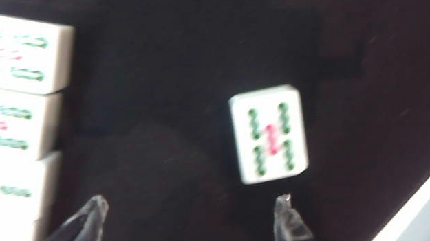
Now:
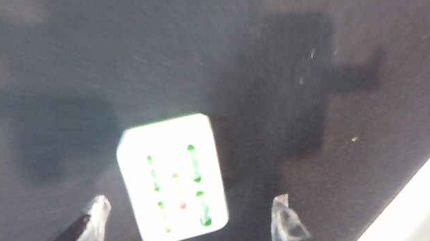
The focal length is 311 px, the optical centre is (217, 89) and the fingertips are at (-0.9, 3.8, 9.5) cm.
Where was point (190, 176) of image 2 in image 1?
[280, 129]
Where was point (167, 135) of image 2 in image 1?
[265, 97]
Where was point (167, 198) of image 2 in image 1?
[262, 145]
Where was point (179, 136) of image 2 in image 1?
[275, 99]
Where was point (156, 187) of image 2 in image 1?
[255, 136]
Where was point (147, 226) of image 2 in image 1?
[247, 167]
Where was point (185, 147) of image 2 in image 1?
[278, 106]
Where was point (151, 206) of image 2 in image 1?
[250, 150]
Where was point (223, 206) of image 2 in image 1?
[304, 154]
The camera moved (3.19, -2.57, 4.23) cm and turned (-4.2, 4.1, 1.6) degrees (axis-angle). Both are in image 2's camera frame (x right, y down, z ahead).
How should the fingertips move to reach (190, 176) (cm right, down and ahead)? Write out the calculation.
Match in image 1: (280, 129)
Lens distortion: small
With the camera's turn undone = (280, 129) rotated by (4.2, -4.1, -1.6) degrees = (258, 104)
Shift in y = 104 − 176 = -72 px
Pixels from centre = 104 − 89 = 15 px
Depth = (focal length × move down − pixels from centre × move ahead) ÷ shift = (311 × (-2.57) − 15 × 4.23) ÷ (-72) = (-799.27 − 63.45) ÷ (-72) = -862.72 ÷ (-72) = 12.0 cm
Right of the camera = (x − centre x) × depth ÷ focal length = (190 − 217) × 12.0 ÷ 311 = -1.0 cm
Down from the camera = (y − centre y) × depth ÷ focal length = (176 − 89) × 12.0 ÷ 311 = 3.4 cm
Offset = (right, down, depth) − fingertips = (-1.0, 3.4, 12.0) − (-0.9, 3.8, 9.5) = (-0.1, -0.4, 2.5) cm
Is that point where the fingertips would close? no
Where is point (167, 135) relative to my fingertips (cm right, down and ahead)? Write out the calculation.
Match in image 1: (265, 97)
Lens distortion: small
With the camera's turn undone = (265, 97) rotated by (4.2, -4.1, -1.6) degrees = (242, 73)
Shift in x = 242 − 167 = 75 px
Pixels from centre = 242 − 217 = 25 px
Depth = (focal length × move right − pixels from centre × move ahead) ÷ shift = (311 × 3.19 − 25 × 4.23) ÷ 75 = (992.09 − 105.75) ÷ 75 = 886.34 ÷ 75 = 11.8 cm
Right of the camera = (x − centre x) × depth ÷ focal length = (167 − 217) × 11.8 ÷ 311 = -1.9 cm
Down from the camera = (y − centre y) × depth ÷ focal length = (135 − 89) × 11.8 ÷ 311 = 1.7 cm
Offset = (right, down, depth) − fingertips = (-1.9, 1.7, 11.8) − (-0.9, 3.8, 9.5) = (-1.0, -2.1, 2.3) cm
Is that point where the fingertips would close? no
